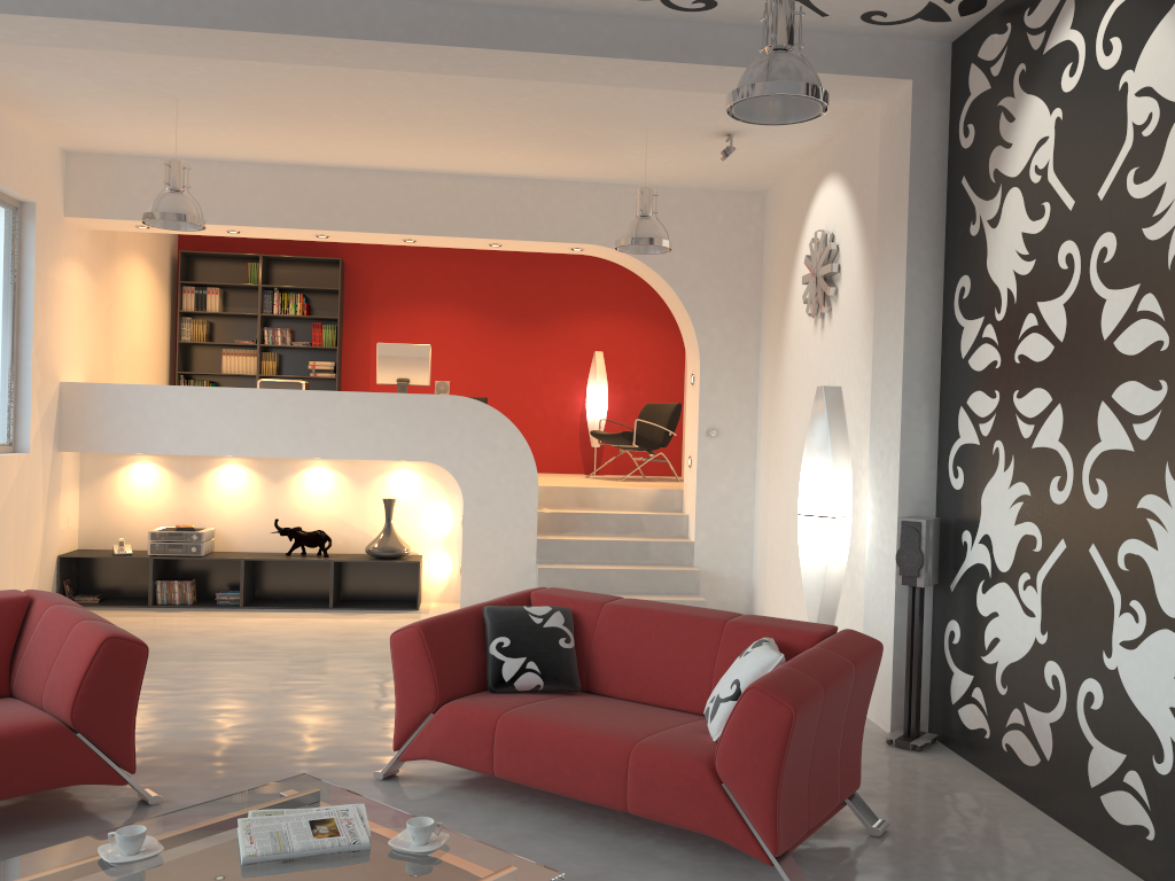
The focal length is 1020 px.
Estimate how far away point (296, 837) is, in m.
2.909
